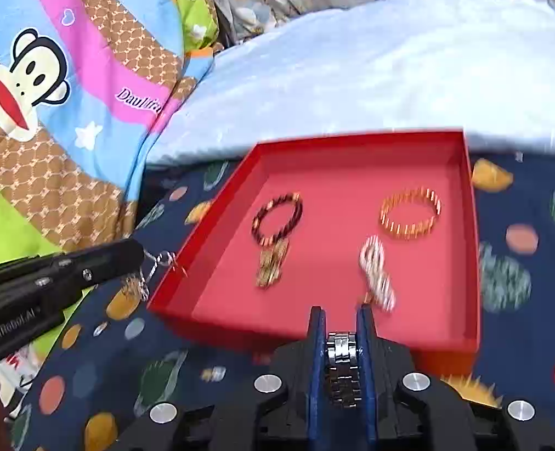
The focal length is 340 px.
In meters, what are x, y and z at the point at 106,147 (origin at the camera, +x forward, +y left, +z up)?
(0.552, 0.317, 0.140)

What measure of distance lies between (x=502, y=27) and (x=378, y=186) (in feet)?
2.193

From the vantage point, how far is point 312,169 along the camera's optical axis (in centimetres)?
40.0

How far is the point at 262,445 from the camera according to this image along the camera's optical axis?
6.1cm

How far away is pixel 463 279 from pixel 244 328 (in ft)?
0.550

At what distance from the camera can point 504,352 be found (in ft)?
0.580

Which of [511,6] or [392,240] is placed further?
[511,6]

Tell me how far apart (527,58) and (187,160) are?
0.623 meters

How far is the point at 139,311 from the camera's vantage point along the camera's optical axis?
13.13 inches

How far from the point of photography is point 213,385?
0.241 metres

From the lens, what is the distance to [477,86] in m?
0.392

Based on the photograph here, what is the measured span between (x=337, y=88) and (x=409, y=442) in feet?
1.681

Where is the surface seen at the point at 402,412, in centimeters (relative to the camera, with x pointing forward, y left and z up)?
(6.4, -2.6, -4.2)

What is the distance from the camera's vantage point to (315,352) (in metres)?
0.088

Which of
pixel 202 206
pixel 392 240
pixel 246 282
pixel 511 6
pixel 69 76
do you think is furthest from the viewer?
pixel 511 6

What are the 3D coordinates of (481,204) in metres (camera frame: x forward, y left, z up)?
(0.279, -0.191, 0.021)

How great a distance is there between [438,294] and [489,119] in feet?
0.781

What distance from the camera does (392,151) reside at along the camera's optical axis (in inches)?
13.61

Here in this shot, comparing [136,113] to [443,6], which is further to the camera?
[443,6]

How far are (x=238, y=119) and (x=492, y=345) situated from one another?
46.0cm

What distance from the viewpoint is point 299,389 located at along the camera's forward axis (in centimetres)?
7.5

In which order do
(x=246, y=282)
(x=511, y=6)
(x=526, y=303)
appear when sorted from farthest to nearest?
(x=511, y=6), (x=246, y=282), (x=526, y=303)

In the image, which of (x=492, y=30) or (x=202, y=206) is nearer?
(x=202, y=206)
